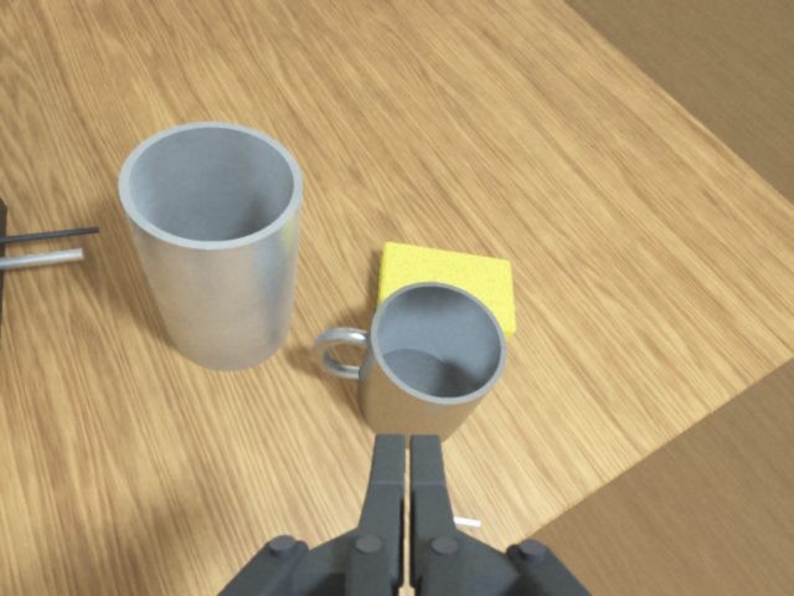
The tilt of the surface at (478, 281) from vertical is 90 deg.
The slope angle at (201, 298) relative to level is 89 deg.
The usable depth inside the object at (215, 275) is 13.2 centimetres.
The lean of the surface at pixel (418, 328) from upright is 1 deg.
